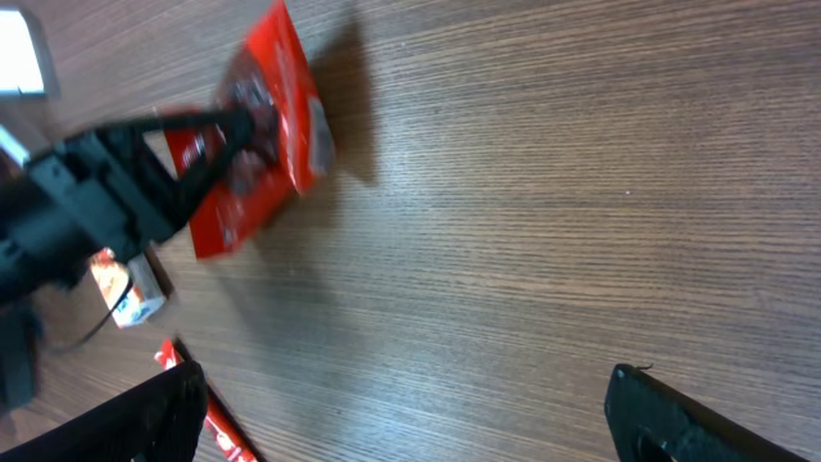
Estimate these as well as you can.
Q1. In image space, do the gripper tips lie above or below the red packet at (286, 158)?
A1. The gripper tips appear below the red packet at (286, 158) in the shot.

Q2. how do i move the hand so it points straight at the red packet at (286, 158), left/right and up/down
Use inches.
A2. Translate 2.8 inches left and 0.3 inches up.

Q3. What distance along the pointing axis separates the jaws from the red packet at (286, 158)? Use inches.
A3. I'd say 6.6 inches.

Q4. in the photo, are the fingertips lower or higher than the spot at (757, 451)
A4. The fingertips are higher in the photo.

